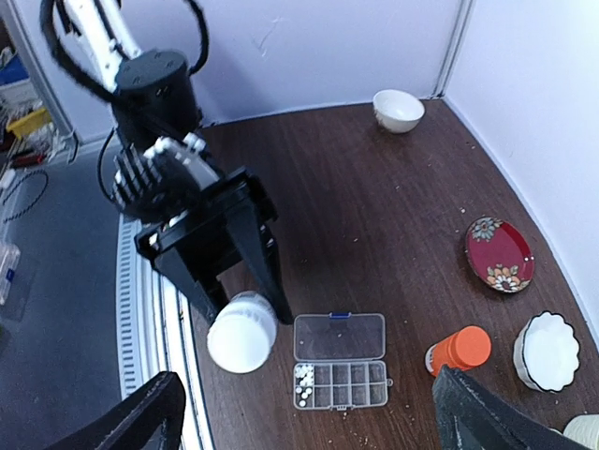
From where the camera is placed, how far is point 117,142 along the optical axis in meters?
0.653

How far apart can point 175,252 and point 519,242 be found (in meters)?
0.602

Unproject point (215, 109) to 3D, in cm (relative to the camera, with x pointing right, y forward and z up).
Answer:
(-21.7, 72.6, 27.7)

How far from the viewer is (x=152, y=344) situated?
16.46 inches

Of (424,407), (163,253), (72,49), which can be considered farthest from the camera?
(72,49)

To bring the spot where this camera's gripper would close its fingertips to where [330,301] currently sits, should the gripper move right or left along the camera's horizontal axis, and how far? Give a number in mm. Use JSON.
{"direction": "right", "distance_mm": 39}

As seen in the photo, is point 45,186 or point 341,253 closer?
point 341,253

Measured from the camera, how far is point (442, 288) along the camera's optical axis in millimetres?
487

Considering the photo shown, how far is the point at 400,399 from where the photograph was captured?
389mm

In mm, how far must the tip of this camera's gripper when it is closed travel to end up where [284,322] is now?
96

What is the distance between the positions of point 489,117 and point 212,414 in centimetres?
84.6

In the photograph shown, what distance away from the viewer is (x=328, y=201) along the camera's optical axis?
0.578m

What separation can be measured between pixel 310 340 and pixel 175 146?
14.12 inches

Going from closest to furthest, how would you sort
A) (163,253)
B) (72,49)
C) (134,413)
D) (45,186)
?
(134,413)
(163,253)
(72,49)
(45,186)

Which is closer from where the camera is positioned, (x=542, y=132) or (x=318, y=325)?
(x=318, y=325)

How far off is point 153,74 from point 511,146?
0.744 m

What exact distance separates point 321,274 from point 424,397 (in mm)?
251

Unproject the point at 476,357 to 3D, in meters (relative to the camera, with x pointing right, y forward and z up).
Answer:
(0.209, 0.322, -0.163)

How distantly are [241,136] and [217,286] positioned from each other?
51.7cm

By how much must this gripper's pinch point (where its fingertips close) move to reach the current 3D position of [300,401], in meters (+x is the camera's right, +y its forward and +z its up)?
(-0.006, 0.292, -0.188)

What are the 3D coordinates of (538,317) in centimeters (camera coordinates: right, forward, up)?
(38.8, 41.0, -15.7)

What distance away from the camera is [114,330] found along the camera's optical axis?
42.3 centimetres

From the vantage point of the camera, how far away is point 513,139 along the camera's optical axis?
0.613 meters

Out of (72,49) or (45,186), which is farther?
(45,186)

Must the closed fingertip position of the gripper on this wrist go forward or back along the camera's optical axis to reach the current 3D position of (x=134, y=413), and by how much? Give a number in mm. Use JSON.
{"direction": "back", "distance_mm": 27}

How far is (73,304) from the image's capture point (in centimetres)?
44.0

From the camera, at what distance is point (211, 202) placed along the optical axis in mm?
202
